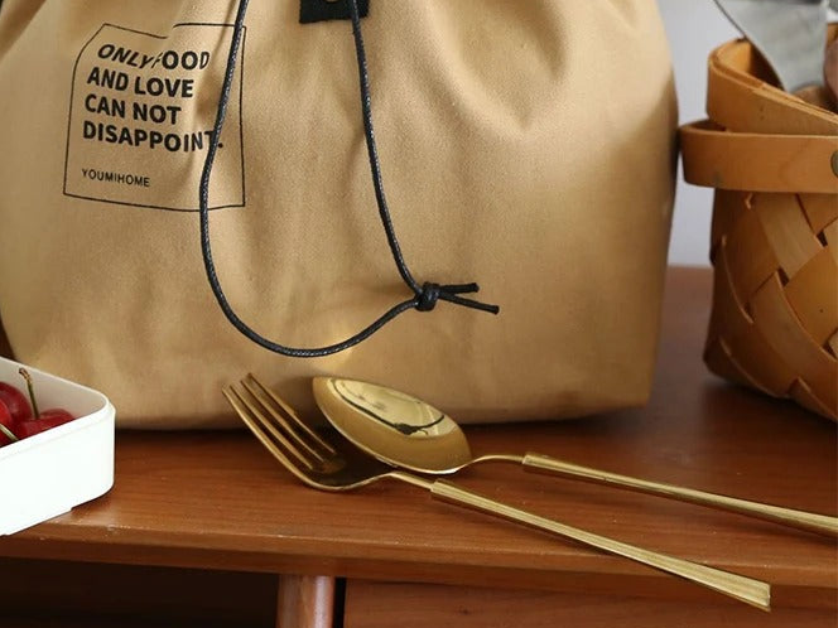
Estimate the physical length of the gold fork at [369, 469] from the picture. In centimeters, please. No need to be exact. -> 21 centimeters end to end.
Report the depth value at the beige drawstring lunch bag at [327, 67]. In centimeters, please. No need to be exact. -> I'd say 84 centimeters.
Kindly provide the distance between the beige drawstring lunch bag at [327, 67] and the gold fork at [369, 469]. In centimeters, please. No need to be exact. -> They're about 15 centimeters apart.
